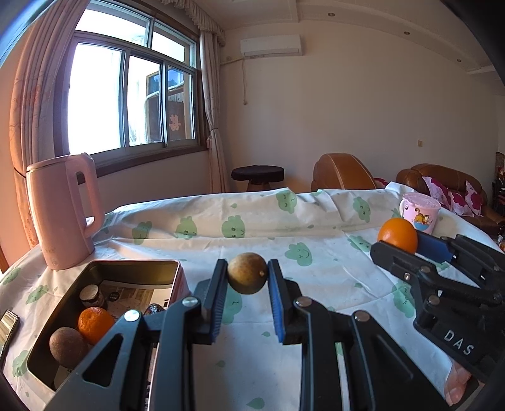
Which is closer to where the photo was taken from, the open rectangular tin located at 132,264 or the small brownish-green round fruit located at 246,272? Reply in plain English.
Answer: Between the open rectangular tin located at 132,264 and the small brownish-green round fruit located at 246,272, the lens is nearest to the small brownish-green round fruit.
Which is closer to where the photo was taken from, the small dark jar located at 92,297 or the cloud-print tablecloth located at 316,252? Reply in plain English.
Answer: Between the small dark jar located at 92,297 and the cloud-print tablecloth located at 316,252, the lens is nearest to the small dark jar.
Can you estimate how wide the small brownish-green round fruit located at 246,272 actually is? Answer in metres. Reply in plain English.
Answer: The small brownish-green round fruit located at 246,272 has a width of 0.02 m.
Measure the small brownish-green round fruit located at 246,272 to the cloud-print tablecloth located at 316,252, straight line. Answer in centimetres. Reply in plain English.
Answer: The direct distance between the small brownish-green round fruit located at 246,272 and the cloud-print tablecloth located at 316,252 works out to 23 cm.
